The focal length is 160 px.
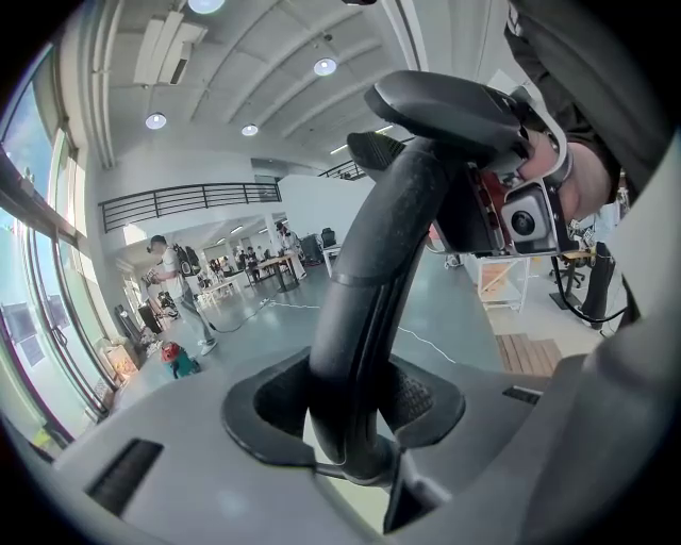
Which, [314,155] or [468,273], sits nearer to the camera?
[468,273]

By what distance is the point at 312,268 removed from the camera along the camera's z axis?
17.287 ft

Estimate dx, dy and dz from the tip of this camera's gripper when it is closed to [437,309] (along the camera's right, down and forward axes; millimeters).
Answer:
(1046, 374, 1462)

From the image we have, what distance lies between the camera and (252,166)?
231.83 inches

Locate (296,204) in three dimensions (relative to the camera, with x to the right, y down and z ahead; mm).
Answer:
(-1736, -2544, 5918)

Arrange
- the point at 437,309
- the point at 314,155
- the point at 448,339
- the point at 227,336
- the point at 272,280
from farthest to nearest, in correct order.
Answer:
the point at 314,155 > the point at 272,280 > the point at 227,336 > the point at 437,309 > the point at 448,339

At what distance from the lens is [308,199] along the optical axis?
559.3 cm

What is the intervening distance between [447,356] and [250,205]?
6625 millimetres

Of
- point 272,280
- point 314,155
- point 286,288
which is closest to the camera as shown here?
point 286,288

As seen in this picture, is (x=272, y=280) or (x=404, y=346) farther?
(x=272, y=280)

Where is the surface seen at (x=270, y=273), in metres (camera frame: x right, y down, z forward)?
(-2.833, 0.125, 6.210)

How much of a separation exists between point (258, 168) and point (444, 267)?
26.452 feet

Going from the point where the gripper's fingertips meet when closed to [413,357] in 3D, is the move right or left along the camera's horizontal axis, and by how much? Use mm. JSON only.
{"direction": "right", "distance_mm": 554}

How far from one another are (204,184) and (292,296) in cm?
473.4

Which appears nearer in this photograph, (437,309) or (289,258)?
(437,309)

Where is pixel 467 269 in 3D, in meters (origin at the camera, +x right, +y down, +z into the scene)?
(2.009, -0.002, 2.170)

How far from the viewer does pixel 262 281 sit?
5397 mm

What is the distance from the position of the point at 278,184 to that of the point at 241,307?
204.56 inches

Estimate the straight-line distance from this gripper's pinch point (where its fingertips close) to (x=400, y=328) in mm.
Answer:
1570

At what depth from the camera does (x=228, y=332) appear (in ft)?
7.200

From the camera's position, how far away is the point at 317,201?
17.888 feet

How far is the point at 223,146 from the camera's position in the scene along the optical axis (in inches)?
164.46

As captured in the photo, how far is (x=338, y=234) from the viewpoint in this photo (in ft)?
18.130

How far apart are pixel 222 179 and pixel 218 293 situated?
156.97 inches

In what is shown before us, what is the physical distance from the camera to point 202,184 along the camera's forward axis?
150.57 inches

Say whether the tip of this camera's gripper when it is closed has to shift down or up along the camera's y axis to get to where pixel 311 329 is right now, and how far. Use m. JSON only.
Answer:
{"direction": "down", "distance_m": 0.666}

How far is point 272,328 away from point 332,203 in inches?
174.81
